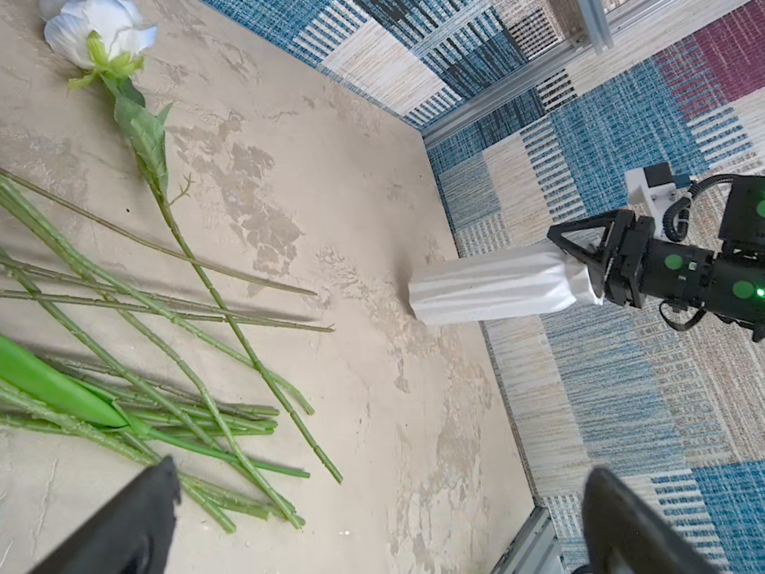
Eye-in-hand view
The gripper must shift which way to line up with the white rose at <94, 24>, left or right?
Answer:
left
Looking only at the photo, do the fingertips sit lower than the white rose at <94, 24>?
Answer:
yes
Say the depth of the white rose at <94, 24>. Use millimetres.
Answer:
341 mm
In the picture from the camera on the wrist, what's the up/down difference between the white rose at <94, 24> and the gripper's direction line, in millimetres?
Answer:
up: 73 mm
